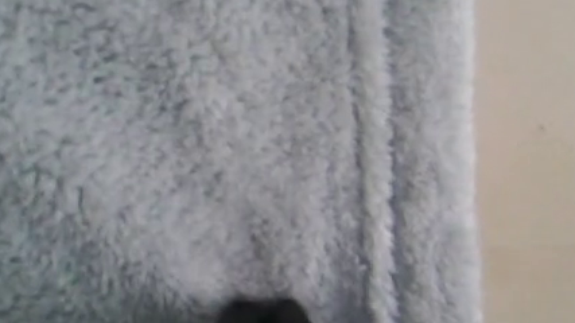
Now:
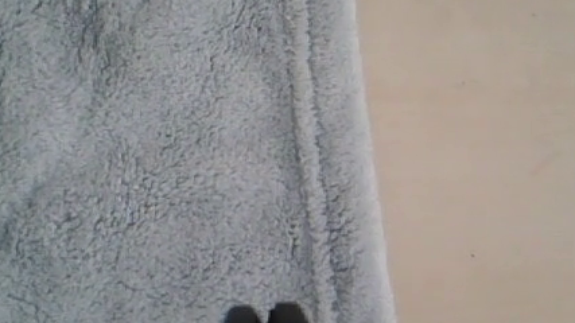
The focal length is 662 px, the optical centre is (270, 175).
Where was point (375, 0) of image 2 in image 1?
out of view
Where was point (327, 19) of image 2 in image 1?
out of view
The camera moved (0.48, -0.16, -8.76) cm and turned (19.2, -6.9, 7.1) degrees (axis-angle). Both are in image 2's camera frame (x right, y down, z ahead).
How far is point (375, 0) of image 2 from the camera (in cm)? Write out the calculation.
Match in image 1: out of view, so can't triangulate
Estimated depth ≈ 21.1 cm
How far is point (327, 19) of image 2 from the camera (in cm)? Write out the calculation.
Match in image 1: out of view, so can't triangulate
Estimated depth ≈ 20.7 cm
